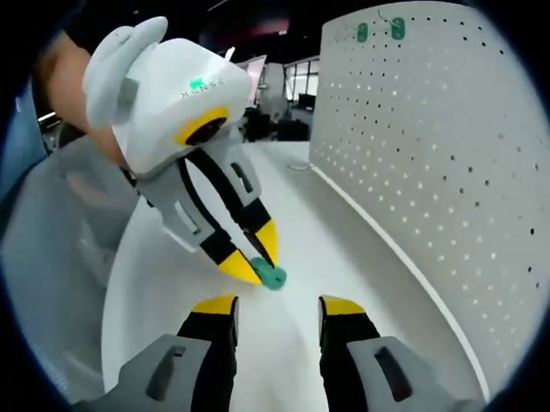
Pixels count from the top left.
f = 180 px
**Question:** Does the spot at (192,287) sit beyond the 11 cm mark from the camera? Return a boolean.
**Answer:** True

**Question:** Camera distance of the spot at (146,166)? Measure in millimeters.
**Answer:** Around 70 mm.

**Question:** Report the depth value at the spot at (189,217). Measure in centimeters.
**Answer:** Around 11.4 cm.

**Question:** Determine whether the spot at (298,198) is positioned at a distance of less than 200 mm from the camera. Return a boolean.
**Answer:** False

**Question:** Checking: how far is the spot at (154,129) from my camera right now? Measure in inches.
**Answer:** Around 2.0 in.

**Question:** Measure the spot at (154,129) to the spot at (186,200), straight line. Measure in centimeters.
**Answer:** Around 6.7 cm.

